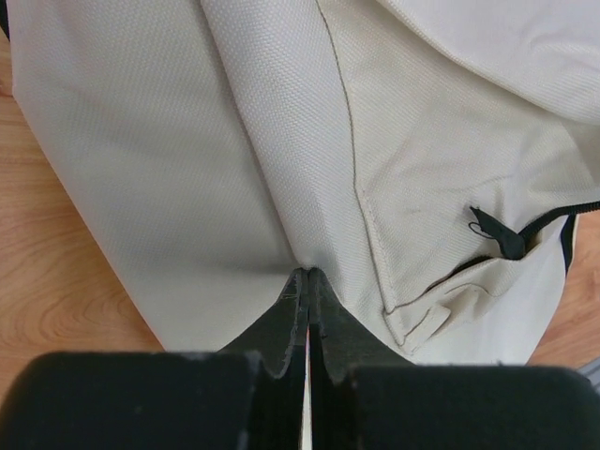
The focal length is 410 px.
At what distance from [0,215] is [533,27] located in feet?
0.73

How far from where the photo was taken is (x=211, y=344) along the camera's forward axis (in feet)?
0.53

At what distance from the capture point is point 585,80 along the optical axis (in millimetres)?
165

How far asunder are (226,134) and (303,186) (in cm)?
2.9

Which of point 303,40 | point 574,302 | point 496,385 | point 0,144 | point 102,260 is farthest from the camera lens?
point 574,302

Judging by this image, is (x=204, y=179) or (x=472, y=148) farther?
(x=472, y=148)

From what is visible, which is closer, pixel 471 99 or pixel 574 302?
pixel 471 99

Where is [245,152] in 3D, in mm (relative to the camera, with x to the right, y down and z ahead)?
(-17, -23, 131)

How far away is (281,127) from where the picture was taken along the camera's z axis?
12.3cm

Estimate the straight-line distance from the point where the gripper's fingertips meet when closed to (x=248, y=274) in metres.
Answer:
0.02

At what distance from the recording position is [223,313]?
15.8 cm

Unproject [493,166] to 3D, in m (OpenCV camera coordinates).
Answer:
(0.087, -0.026, 0.178)

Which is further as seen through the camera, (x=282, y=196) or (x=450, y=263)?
(x=450, y=263)

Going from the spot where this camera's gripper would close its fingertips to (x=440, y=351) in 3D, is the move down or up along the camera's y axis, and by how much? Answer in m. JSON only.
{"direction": "down", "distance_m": 0.047}

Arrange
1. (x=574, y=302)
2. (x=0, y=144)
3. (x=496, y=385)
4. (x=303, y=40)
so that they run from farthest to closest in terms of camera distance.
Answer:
(x=574, y=302)
(x=0, y=144)
(x=303, y=40)
(x=496, y=385)

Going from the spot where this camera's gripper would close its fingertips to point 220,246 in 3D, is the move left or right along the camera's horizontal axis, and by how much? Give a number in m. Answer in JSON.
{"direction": "left", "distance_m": 0.031}

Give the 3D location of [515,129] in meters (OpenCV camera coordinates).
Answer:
(0.095, -0.042, 0.175)

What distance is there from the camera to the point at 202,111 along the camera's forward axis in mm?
124

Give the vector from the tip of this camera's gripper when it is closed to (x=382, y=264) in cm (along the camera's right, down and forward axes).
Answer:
(3.1, -0.3, 1.6)

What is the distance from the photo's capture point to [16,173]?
157mm

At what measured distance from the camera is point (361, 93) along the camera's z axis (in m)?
0.14

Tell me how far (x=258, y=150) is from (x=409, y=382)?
10.3 centimetres

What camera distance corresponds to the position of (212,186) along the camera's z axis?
13.4 centimetres

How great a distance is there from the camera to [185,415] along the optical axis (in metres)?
0.03

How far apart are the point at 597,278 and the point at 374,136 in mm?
523

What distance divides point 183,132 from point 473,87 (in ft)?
0.38

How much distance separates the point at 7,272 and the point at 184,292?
0.07 metres
